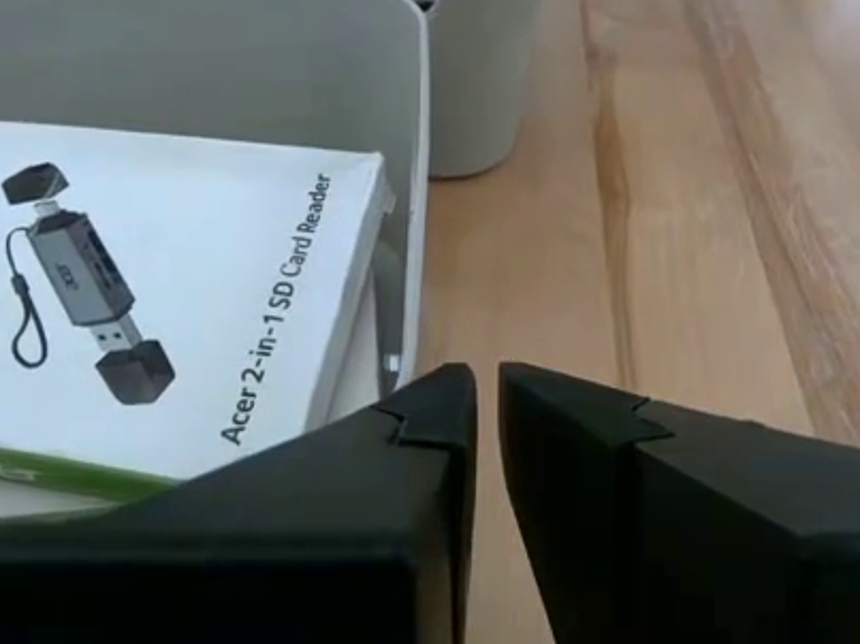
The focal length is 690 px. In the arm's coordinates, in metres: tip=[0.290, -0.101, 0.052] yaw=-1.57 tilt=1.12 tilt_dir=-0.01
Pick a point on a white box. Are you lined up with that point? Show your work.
White box: pixel (75, 303)
Going straight down, the gripper lands at: (452, 554)
Gap right in the image ≈ -0.083 m
Gap up in the image ≈ 0.035 m
Image right, in the arm's axes = (cos(yaw), sin(yaw)) = (cos(-1.57), sin(-1.57)) = (0.001, -1.000)
Image up, in the arm's axes = (-sin(yaw), cos(yaw)) = (1.000, 0.001)
Move = gap right × image right + gap up × image up = -0.083 × (0.001, -1.000) + 0.035 × (1.000, 0.001) = (0.035, 0.083) m
Goal = tip + move = (0.290, -0.101) + (0.035, 0.083) = (0.325, -0.018) m
Distance to move = √(0.035² + 0.083²) = 0.090 m
Lined up (within 0.02 m)? 0.090 ≥ 0.02, so no
